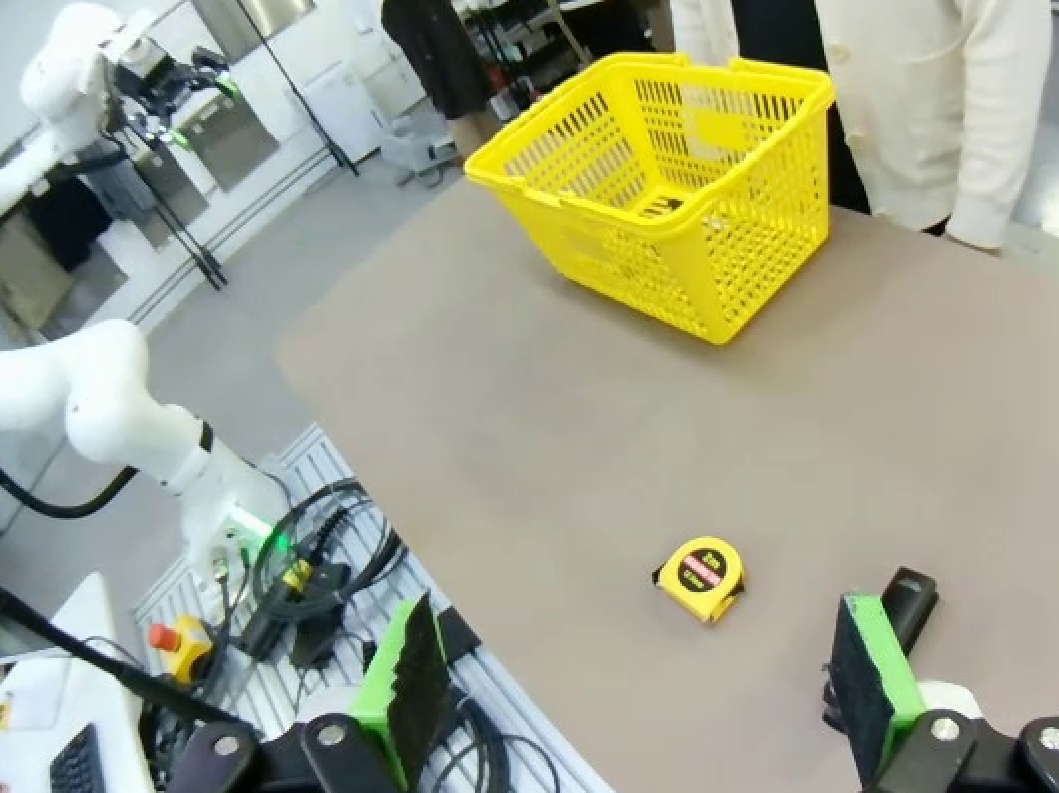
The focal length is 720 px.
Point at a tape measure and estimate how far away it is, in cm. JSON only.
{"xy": [701, 576], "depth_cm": 53.4}
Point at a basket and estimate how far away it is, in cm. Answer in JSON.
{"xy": [665, 180], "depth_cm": 91.4}
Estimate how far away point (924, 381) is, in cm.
59.7
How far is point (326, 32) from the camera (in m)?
3.857
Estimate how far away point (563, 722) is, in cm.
51.5
